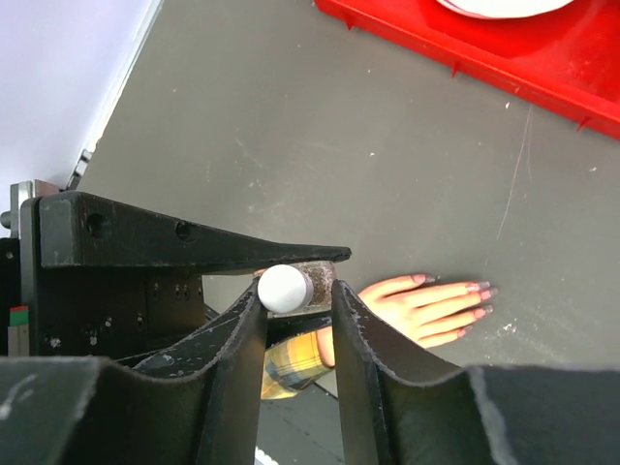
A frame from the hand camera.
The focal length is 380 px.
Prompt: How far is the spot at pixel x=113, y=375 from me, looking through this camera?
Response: 0.037 metres

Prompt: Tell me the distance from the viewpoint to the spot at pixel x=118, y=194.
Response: 0.583 metres

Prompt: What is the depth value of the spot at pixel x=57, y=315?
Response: 0.108 metres

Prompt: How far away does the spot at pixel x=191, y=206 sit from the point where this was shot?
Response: 0.544 metres

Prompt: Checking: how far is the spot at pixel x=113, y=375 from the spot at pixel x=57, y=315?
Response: 0.090 metres

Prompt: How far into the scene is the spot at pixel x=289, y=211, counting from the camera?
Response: 0.500 metres

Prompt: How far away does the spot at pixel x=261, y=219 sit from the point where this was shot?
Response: 0.511 metres

